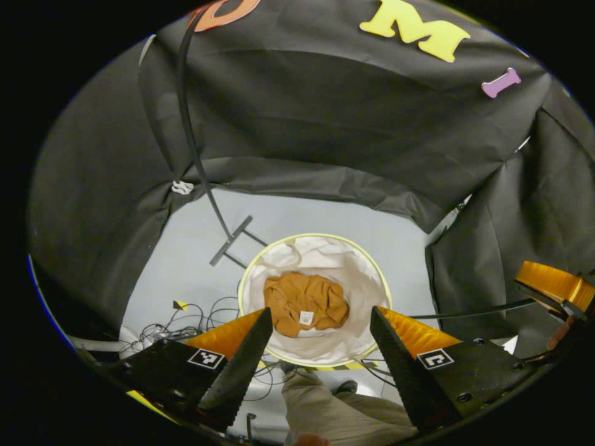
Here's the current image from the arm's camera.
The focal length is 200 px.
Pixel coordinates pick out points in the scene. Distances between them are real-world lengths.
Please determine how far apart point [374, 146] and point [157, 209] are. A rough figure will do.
About 109 cm apart.
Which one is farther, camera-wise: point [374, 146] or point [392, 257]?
My answer is point [392, 257].
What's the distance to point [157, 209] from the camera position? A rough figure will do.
It's 88 cm away.
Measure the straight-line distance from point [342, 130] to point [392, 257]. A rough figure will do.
~79 cm
